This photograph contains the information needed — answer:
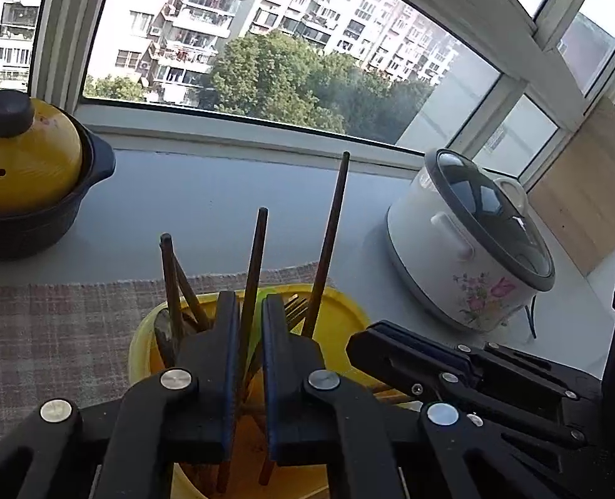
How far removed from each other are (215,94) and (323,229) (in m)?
0.244

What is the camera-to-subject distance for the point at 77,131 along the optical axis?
0.289 meters

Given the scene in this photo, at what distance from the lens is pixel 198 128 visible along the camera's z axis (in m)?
0.503

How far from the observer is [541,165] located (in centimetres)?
131.1

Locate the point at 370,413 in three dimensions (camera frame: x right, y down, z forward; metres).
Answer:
(0.014, 0.034, 0.075)

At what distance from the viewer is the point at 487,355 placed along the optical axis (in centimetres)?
17.0

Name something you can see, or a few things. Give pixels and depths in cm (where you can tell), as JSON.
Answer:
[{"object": "yellow-lidded clay pot", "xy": [6, 175], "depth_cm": 21.0}, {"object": "yellow container", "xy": [347, 312], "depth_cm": 24.2}, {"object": "white rice cooker", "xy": [466, 244], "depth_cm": 43.3}, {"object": "wooden board", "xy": [604, 181]}]

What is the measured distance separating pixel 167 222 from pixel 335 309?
0.760ft

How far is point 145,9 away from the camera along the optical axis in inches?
13.87

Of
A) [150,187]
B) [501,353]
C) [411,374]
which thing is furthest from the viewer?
[150,187]

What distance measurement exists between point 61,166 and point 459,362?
0.982 feet

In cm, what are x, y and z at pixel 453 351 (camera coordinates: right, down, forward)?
(6.7, 4.7, 16.4)

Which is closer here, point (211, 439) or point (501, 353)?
point (211, 439)

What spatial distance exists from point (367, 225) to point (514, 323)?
35.9cm

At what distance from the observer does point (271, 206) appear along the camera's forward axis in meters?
0.503

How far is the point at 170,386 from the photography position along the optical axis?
7.6 centimetres

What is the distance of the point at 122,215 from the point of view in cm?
36.4

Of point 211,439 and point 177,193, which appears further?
point 177,193
